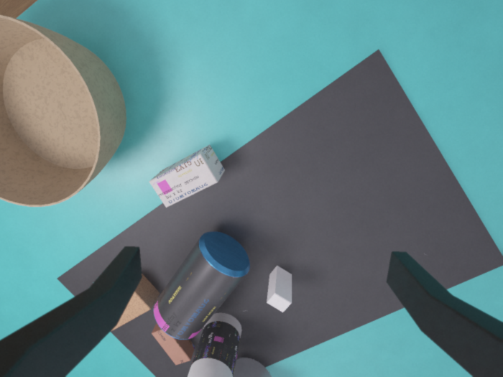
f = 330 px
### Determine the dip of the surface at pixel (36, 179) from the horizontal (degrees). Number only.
79

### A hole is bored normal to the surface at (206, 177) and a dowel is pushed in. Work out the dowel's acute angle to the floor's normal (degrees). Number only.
0

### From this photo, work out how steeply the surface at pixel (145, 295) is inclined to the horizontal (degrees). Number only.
90

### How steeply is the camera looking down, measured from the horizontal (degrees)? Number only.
67

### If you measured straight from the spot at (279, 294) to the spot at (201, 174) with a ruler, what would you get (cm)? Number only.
15.5

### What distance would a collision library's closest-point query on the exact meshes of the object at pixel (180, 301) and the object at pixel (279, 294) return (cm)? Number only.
3.4

